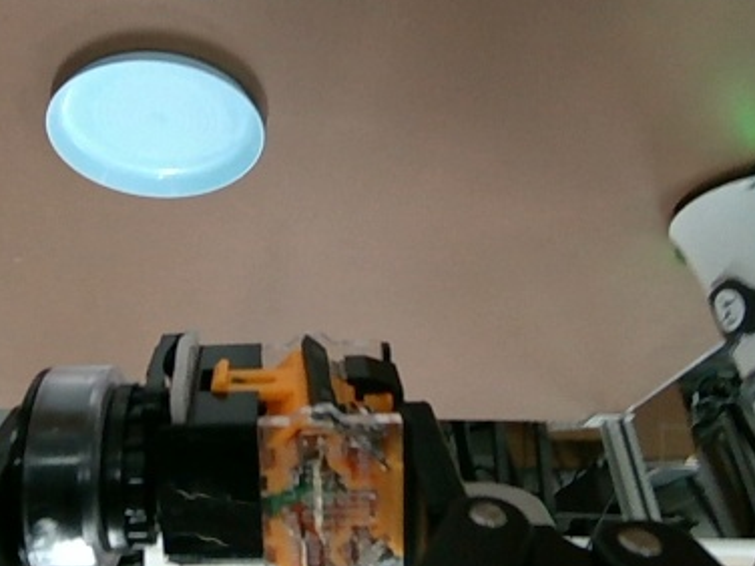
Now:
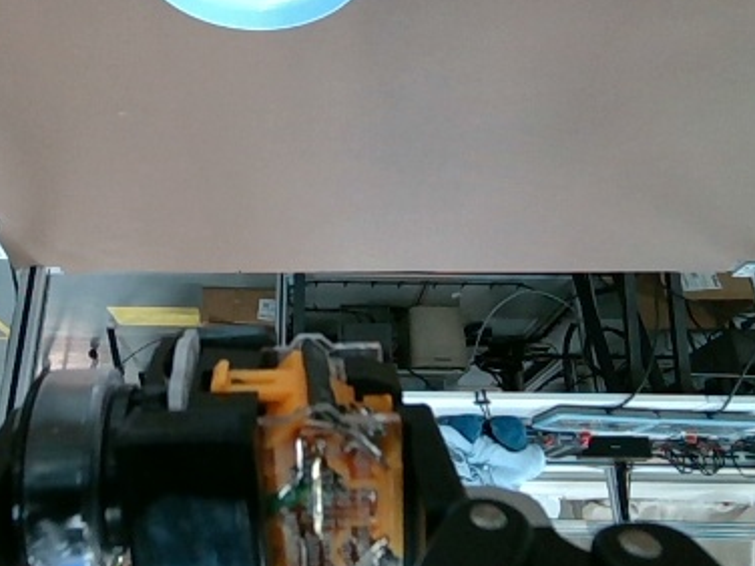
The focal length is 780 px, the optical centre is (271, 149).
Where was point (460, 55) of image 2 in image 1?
[338, 225]
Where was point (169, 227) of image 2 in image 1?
[52, 367]
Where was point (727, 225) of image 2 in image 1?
[576, 380]
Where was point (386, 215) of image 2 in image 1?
hidden
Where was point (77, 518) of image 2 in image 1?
moved
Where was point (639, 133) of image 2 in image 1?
[495, 298]
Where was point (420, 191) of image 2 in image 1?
hidden
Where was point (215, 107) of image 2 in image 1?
[109, 258]
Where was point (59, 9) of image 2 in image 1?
out of view
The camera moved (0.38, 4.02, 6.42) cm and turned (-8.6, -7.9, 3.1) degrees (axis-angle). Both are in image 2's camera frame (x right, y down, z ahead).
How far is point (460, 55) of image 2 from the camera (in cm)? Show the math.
Same point in image 1: (338, 225)
Lens distortion: small
With the camera's turn undone = (338, 225) rotated by (8.6, 7.9, -3.1) degrees = (449, 101)
Parallax in y = 101 − 55 = 46 px
Pixels from centre = 101 − 149 = -48 px
Depth = (focal length × move down − pixels from centre × move ahead) ÷ parallax = (780 × 4.02 − (-48) × 6.42) ÷ 46 = (3135.6 − (-308.16)) ÷ 46 = 3443.76 ÷ 46 = 74.9 cm
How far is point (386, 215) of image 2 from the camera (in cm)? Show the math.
Same point in image 1: hidden, so can't triangulate
Estimated depth ≈ 105.6 cm
